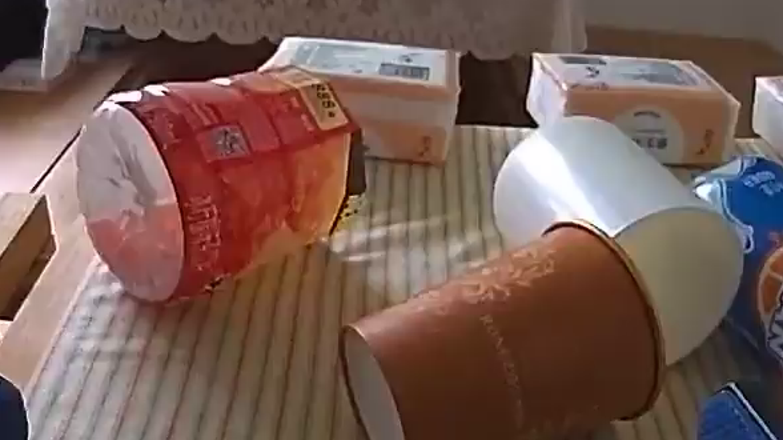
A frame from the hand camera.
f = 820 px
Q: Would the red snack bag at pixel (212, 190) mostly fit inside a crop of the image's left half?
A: yes
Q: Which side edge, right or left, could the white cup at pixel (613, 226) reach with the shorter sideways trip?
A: right
